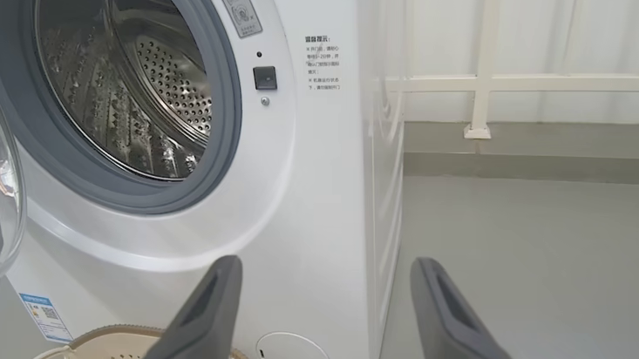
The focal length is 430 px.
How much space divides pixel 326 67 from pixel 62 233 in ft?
1.50

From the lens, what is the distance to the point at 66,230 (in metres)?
0.60

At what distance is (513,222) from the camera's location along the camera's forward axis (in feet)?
3.30

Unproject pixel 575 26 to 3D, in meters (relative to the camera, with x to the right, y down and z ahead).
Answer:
(0.639, -0.382, 1.133)

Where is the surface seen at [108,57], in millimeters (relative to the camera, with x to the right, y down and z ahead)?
(-401, -230, 833)

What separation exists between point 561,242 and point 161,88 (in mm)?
890

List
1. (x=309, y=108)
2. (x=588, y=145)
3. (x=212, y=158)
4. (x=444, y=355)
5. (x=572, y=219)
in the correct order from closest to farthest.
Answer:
(x=444, y=355)
(x=309, y=108)
(x=212, y=158)
(x=572, y=219)
(x=588, y=145)

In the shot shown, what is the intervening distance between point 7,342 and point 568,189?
1.33 m

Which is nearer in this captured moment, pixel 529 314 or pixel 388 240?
pixel 388 240

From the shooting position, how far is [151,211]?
21.62 inches

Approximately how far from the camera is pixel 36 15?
555mm

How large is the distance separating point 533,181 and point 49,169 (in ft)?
3.68

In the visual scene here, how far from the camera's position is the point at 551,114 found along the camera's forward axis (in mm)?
1313

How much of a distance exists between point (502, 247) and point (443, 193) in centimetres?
28.1

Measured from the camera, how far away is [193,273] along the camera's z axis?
0.55m

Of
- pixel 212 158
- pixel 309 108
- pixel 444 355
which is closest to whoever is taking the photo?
pixel 444 355

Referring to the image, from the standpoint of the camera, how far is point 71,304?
66.3cm

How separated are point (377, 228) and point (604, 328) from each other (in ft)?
1.61

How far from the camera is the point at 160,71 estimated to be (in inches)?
33.62

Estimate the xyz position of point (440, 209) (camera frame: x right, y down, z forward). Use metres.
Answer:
(0.302, 0.075, 1.096)

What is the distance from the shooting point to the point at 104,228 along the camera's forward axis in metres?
0.59

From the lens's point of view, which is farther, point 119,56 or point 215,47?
point 119,56

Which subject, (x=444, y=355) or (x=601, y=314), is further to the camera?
(x=601, y=314)
